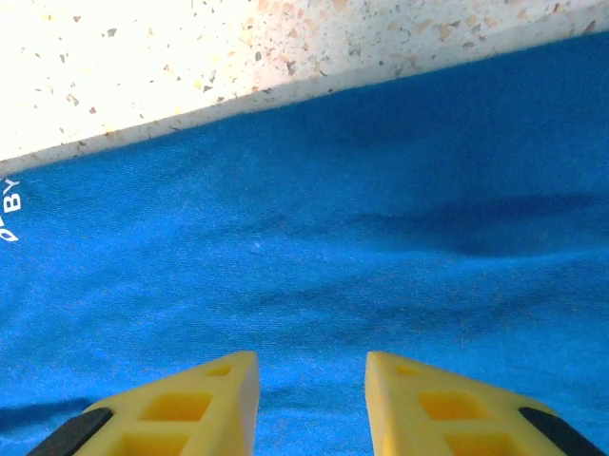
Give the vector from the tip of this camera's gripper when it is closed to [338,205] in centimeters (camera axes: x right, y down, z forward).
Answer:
(0.8, -4.3, 2.1)

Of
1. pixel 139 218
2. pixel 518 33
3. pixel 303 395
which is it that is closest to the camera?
pixel 518 33

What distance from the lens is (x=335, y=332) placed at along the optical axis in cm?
13.4

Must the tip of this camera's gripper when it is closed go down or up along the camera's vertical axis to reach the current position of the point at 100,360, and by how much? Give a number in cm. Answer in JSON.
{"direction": "down", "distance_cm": 2.3}

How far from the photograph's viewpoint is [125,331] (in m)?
0.16

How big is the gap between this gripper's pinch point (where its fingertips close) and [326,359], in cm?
5.0

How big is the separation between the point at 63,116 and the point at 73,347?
0.336 feet

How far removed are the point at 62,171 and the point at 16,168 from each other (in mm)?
30

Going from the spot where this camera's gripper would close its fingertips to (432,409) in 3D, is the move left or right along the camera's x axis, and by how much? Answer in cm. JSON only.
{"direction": "right", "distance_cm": 2.3}

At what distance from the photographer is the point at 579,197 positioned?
98 millimetres

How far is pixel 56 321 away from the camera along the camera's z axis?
162 mm

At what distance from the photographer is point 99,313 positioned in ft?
0.51

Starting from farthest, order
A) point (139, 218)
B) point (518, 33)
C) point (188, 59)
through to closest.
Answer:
1. point (139, 218)
2. point (188, 59)
3. point (518, 33)

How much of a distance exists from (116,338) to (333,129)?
0.13m

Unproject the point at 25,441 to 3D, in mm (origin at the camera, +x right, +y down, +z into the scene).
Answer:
(-152, 114, 200)

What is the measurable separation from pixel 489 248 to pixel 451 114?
41 millimetres

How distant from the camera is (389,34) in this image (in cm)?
9.5

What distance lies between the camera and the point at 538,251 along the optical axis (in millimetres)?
106

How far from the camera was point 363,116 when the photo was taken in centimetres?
10.2

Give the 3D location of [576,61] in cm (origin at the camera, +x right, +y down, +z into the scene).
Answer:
(6.4, -4.0, 8.7)

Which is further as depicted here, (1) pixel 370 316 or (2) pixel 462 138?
(1) pixel 370 316

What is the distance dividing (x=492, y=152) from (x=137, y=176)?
0.357ft

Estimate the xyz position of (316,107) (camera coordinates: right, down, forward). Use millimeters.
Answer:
(3, -35, 104)

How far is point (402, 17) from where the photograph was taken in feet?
0.30

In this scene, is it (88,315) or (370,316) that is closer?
(370,316)

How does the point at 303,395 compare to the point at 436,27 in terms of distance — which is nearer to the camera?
the point at 436,27

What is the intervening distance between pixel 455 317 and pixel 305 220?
2.29 inches
